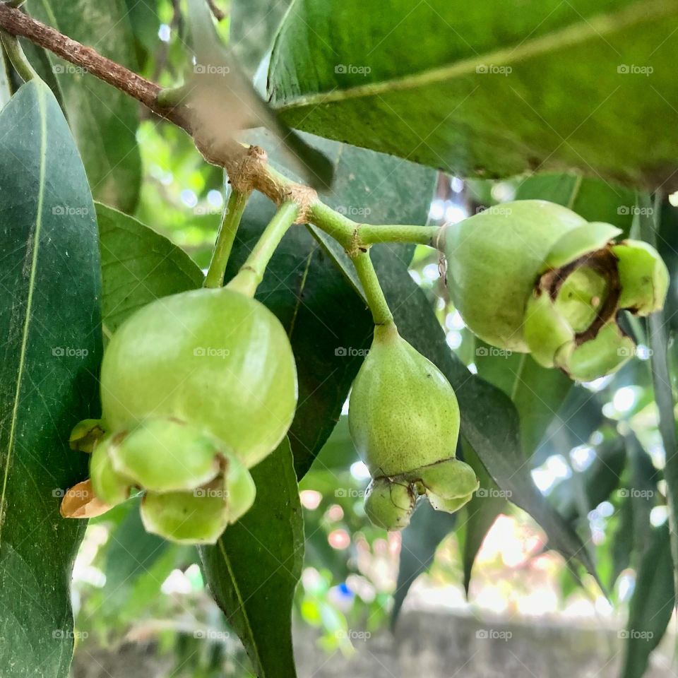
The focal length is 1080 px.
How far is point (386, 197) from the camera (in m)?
0.268
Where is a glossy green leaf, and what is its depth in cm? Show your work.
Pixel: (322, 286)
Edge pixels: (299, 475), (356, 150)
Apparent span = √((356 − 299)² + (475 − 150)²) = 330 px
Physical span ≈ 7.8 cm
Depth = focal length × physical span / apparent span = 1080 × 7.8 / 330 = 25.5 cm
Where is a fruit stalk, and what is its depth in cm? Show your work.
Pixel: (226, 237)
Edge pixels: (211, 287), (240, 191)
Apparent span = √((240 − 211)² + (287 − 191)²) = 100 px
Physical span ≈ 1.8 cm
Depth = focal length × physical span / apparent span = 1080 × 1.8 / 100 = 19.4 cm
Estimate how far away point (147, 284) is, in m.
0.230
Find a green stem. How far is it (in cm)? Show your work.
Pixel: (366, 231)
Edge pixels: (310, 219), (434, 241)
Apparent span = √((434 − 310)² + (241 − 219)²) = 126 px
Physical span ≈ 2.2 cm
Depth = focal length × physical span / apparent span = 1080 × 2.2 / 126 = 18.9 cm
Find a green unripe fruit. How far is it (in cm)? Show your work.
Pixel: (551, 284)
Edge pixels: (443, 246), (659, 308)
Apparent span = √((659 − 443)² + (308 − 246)²) = 225 px
Physical span ≈ 3.5 cm
Depth = focal length × physical span / apparent span = 1080 × 3.5 / 225 = 16.8 cm
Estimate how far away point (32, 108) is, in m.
0.211
